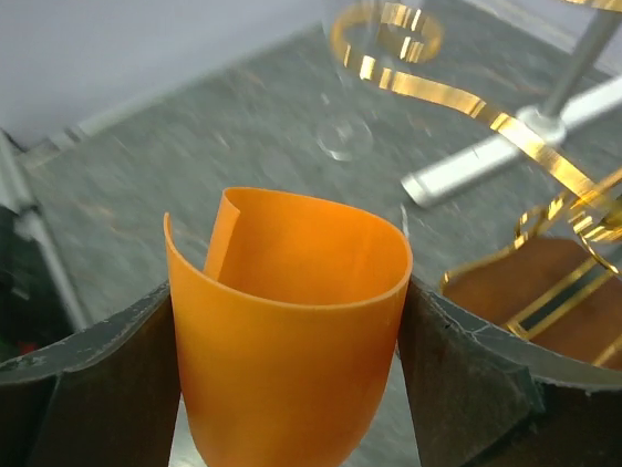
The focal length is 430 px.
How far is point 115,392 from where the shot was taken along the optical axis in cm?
8.1

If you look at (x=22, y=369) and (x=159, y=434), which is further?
(x=159, y=434)

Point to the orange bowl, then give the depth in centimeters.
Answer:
(288, 346), 9.6 centimeters

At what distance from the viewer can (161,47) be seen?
0.631m

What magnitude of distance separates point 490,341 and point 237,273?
3.75 inches

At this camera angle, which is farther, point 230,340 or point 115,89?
point 115,89

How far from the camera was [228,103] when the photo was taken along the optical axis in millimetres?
582

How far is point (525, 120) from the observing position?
498 mm

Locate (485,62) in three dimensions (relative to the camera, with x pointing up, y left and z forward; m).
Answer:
(0.240, -0.244, 0.610)

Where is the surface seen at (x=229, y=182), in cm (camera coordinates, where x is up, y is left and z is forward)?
(6.0, 9.5, 50.2)

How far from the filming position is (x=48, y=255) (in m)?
0.446

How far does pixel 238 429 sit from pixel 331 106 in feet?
1.679

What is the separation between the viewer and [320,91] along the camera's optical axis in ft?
1.932

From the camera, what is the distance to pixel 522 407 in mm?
65

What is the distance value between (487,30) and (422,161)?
0.975ft

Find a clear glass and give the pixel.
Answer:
(348, 80)

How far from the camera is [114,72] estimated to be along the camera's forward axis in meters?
0.615

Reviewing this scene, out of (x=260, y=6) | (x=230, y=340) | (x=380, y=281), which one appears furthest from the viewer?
(x=260, y=6)
